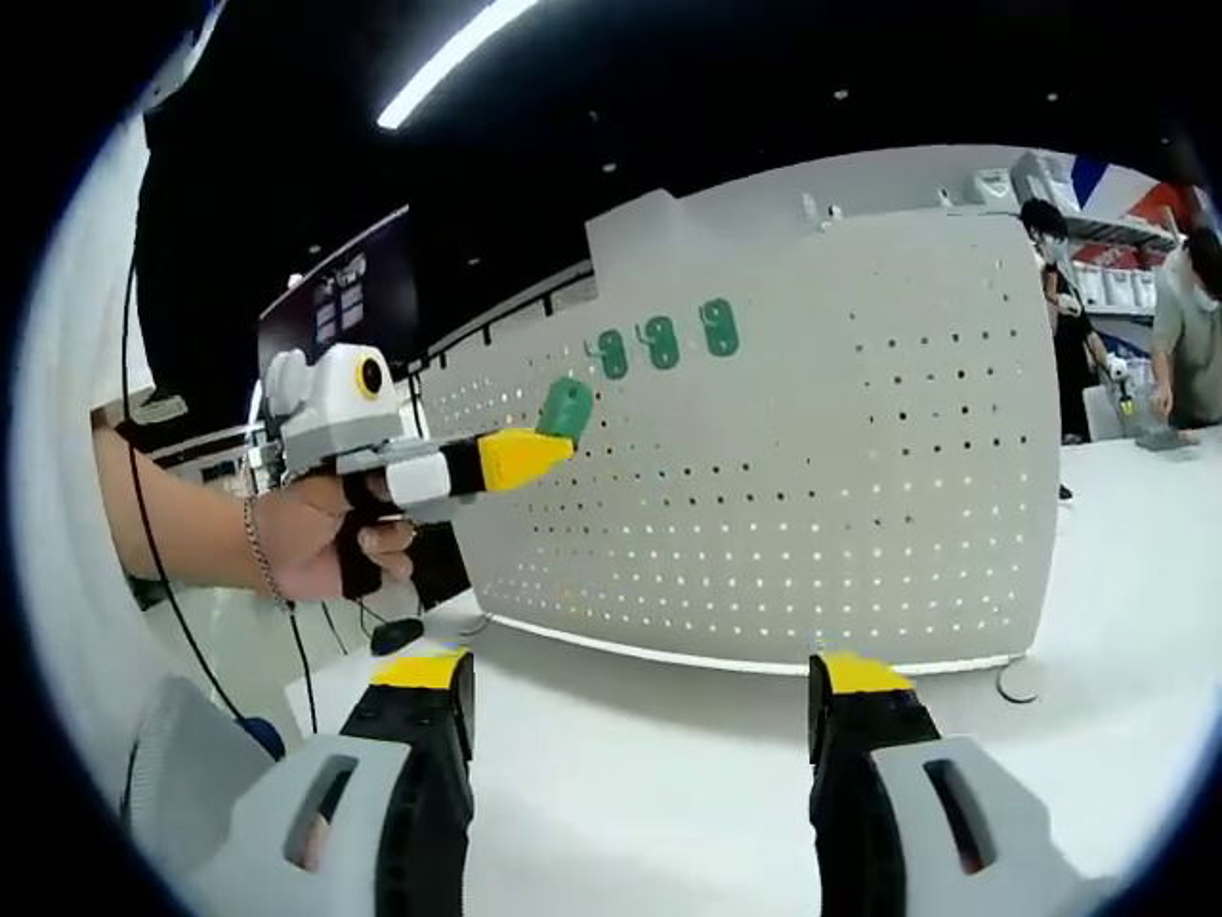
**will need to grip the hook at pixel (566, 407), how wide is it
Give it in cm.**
2.6 centimeters

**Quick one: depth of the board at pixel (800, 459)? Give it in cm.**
29.3 centimeters

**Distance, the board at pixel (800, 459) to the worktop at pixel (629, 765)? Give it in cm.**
28.3 centimeters

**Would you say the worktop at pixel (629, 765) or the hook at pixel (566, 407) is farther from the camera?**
the worktop

